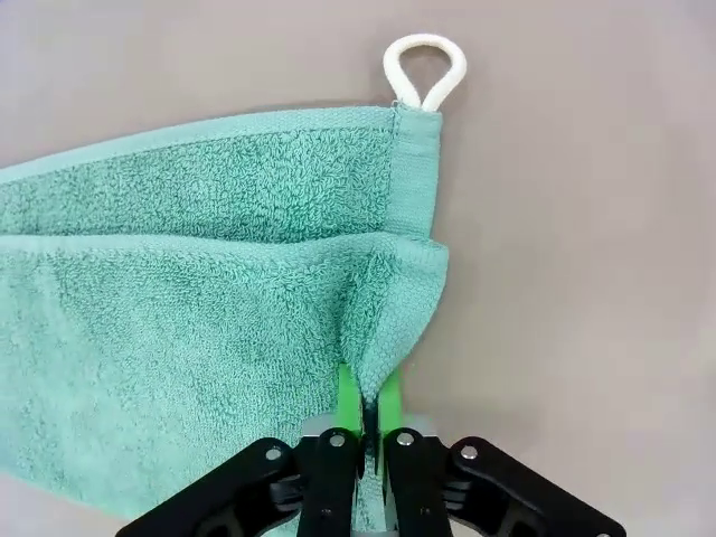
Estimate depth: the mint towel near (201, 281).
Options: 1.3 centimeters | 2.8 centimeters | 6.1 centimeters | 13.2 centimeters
13.2 centimeters
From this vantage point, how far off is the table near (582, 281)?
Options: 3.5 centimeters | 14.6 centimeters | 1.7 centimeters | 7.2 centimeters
14.6 centimeters
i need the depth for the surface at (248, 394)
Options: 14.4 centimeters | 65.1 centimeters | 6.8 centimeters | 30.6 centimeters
14.4 centimeters
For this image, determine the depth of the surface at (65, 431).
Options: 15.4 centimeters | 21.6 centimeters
15.4 centimeters
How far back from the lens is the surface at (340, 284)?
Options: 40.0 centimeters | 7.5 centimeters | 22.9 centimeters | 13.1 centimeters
13.1 centimeters
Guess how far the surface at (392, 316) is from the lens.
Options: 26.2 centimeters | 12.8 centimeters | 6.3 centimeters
12.8 centimeters
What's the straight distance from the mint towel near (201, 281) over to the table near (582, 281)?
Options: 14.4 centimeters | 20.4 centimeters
14.4 centimeters
